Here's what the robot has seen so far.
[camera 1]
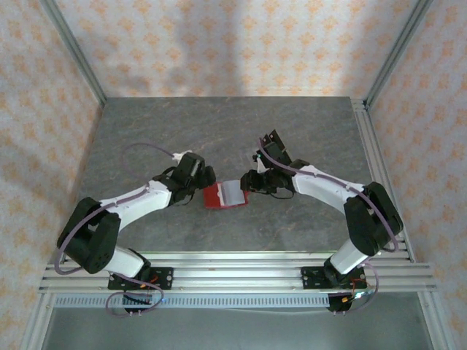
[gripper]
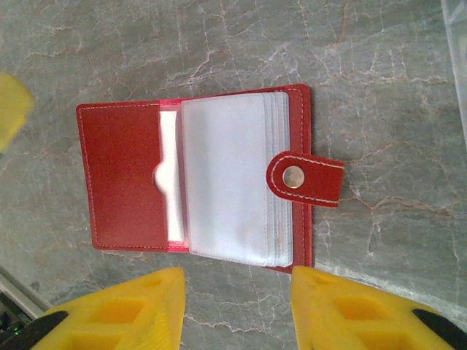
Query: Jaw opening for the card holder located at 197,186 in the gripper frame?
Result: 0.097 m
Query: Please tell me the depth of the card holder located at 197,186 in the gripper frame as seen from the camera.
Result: 0.175 m
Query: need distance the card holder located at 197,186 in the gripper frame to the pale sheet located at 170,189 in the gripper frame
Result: 0.022 m
